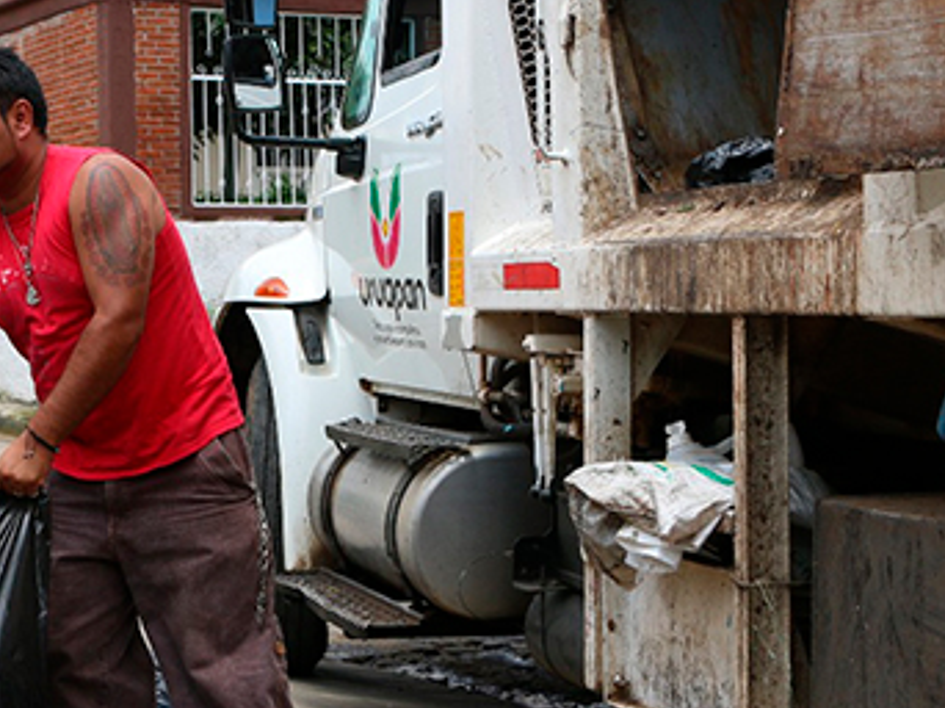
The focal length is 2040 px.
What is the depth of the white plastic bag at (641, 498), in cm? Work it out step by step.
Edges: (578, 537), (734, 464)
Real span ≈ 29.7 cm
Span in pixels = √((734 - 578)² + (537 - 464)²) = 172 px
Depth = focal length × real span / span in pixels = 2040 × 29.7 / 172 = 352.3 cm
